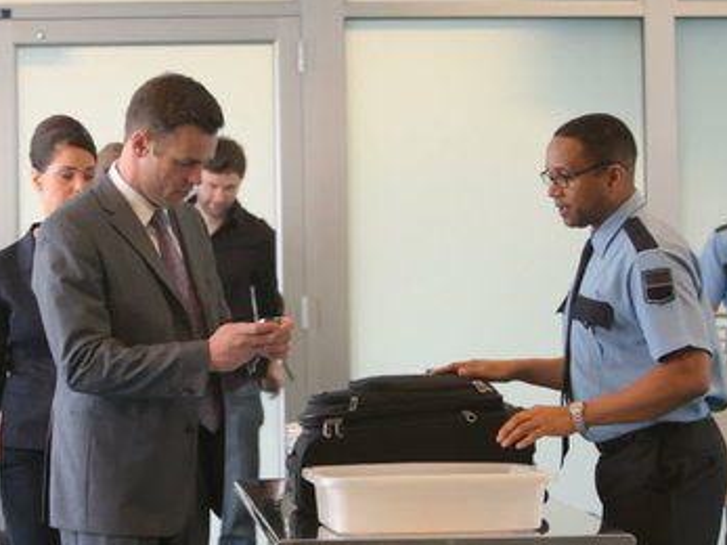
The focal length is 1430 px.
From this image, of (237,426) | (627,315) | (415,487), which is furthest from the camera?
(237,426)

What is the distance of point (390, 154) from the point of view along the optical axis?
17.7 feet

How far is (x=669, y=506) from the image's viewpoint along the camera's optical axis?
2.78 metres

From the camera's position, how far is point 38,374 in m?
3.20

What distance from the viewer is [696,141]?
5.55 metres

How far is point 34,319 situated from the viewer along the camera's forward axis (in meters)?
3.19

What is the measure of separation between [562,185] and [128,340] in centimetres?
94

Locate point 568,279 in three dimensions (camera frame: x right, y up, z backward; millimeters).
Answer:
(779, -28, -5492)

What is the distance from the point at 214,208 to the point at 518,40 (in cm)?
144

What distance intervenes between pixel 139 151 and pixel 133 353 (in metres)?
0.39

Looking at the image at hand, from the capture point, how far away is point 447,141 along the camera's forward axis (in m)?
5.42

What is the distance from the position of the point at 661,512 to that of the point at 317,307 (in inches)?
104

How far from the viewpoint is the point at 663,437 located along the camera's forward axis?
2801mm

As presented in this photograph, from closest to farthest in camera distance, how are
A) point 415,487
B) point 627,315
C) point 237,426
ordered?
point 415,487 < point 627,315 < point 237,426

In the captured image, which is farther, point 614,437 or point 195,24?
point 195,24

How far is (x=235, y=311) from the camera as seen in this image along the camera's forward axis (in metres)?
4.79

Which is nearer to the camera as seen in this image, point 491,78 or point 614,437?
point 614,437

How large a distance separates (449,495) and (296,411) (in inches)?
116

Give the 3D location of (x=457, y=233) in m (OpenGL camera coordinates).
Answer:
(0.36, 0.15, -5.43)

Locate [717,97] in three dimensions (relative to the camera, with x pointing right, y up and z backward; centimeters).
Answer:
(135, 67, -555)

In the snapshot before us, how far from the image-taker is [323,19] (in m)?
5.27

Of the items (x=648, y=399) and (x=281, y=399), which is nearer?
(x=648, y=399)

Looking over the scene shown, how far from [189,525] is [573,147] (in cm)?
106
